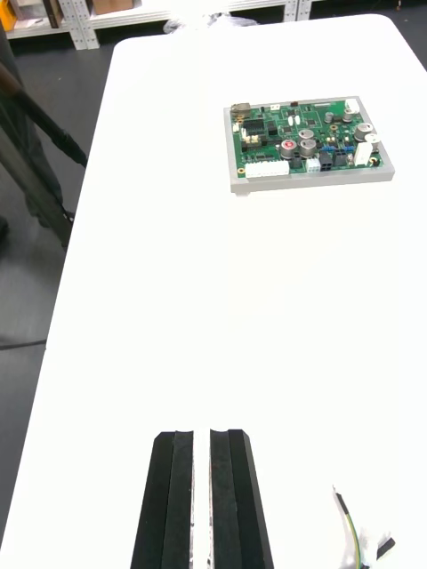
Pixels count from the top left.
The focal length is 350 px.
Query: Given pixel <98, 254> and pixel <269, 16>, return the one farther from the camera. Tell me briefly.
Result: Depth comparison of pixel <98, 254> and pixel <269, 16>: the farther is pixel <269, 16>.
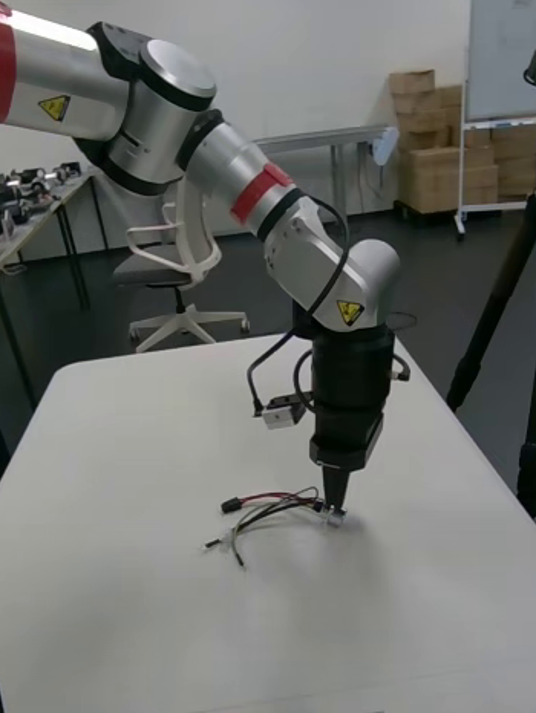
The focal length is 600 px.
Query: Given pixel <224, 23> and pixel <299, 328>, return the one farther from the camera. Tell me briefly.
Result: Depth comparison of pixel <224, 23> and pixel <299, 328>: the farther is pixel <224, 23>.
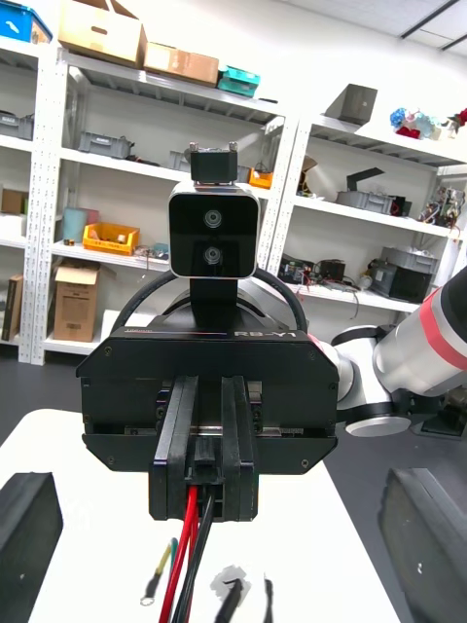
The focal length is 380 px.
Query: Given pixel <194, 125> and pixel <112, 62>, return the one farther from the camera. Tell me briefly.
Result: Depth comparison of pixel <194, 125> and pixel <112, 62>: the farther is pixel <194, 125>.
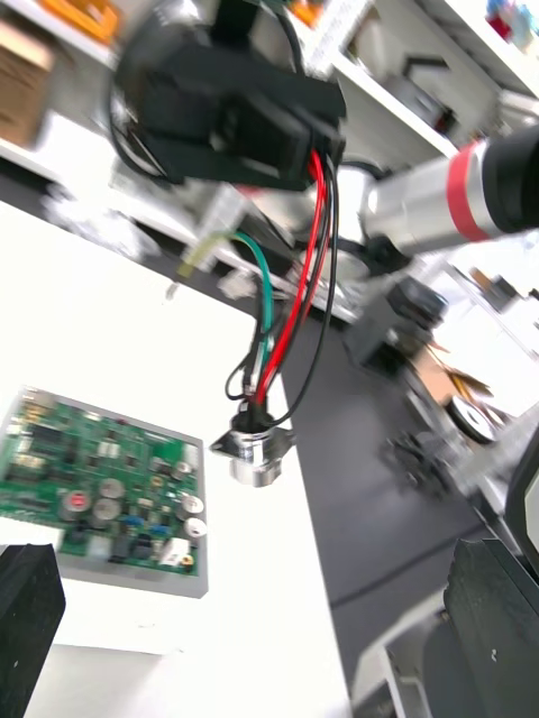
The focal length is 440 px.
Query: Given pixel <218, 362> and pixel <322, 424>, return the one farther from the camera. Tell me briefly.
Result: Depth comparison of pixel <218, 362> and pixel <322, 424>: the farther is pixel <322, 424>.
